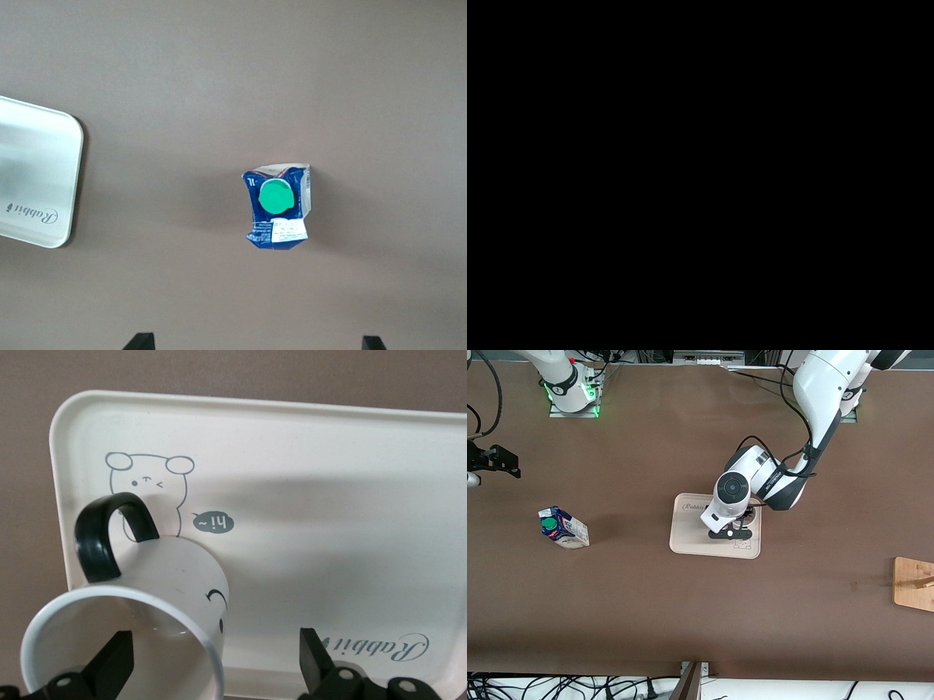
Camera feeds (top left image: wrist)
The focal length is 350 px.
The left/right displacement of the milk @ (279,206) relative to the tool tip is 0.6 cm right.
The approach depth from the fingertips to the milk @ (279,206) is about 17.9 cm.
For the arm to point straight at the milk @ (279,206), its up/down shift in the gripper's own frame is 4.9 cm up.
